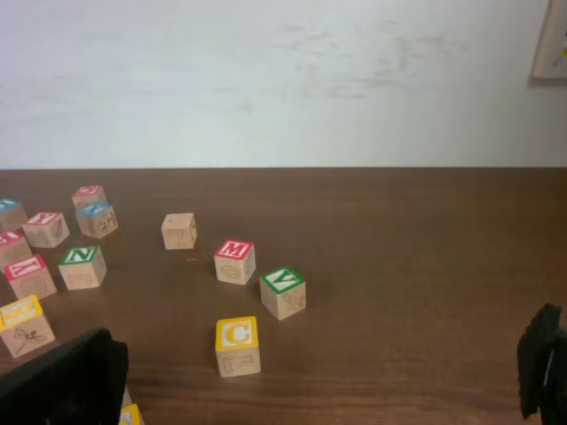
Could you tell me the width of the block at x=239, y=360?
A: 5.4 cm
B: 3.0 cm
Answer: B
distance from camera to the block at x=239, y=360?
A: 15.9 cm
B: 28.1 cm
Answer: B
The block at x=239, y=360 from the wooden cube at x=24, y=328, distance?
A: 17.5 cm
B: 8.6 cm
Answer: A
